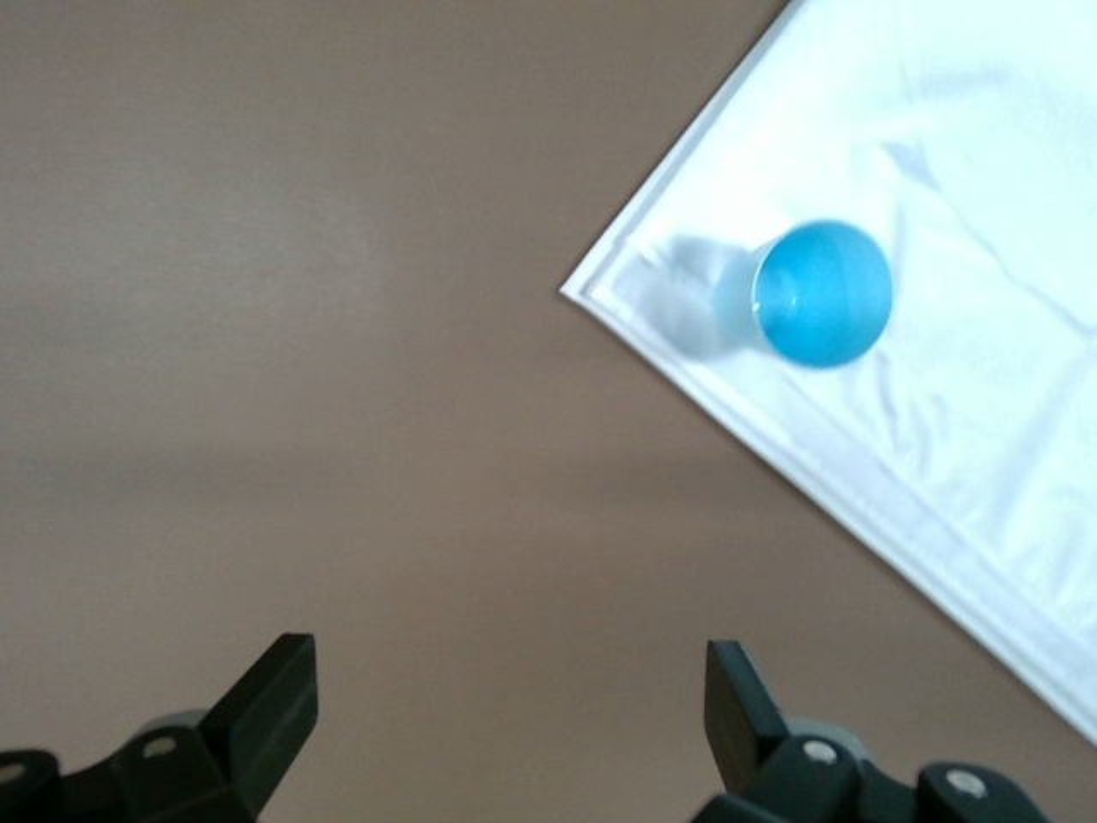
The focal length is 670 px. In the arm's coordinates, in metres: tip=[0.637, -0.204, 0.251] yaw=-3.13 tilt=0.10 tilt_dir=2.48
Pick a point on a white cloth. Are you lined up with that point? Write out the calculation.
White cloth: pixel (960, 431)
Spot straight below the gripper: (504, 459)
Gap right in the picture ≈ 0.305 m
Gap up in the picture ≈ 0.005 m
Picture right, in the arm's axes = (cos(yaw), sin(yaw)) = (cos(-3.13), sin(-3.13)) = (-1.000, -0.012)
Picture up, in the arm's axes = (-sin(yaw), cos(yaw)) = (0.012, -1.000)
Move = gap right × picture right + gap up × picture up = 0.305 × (-1.000, -0.012) + 0.005 × (0.012, -1.000) = (-0.305, -0.009) m
Target = tip + move = (0.637, -0.204) + (-0.305, -0.009) = (0.332, -0.213) m
Length of the move = √((-0.305)² + (-0.009)²) = 0.305 m
Lined up (within 0.02 m)? 0.305 ≥ 0.02, so no
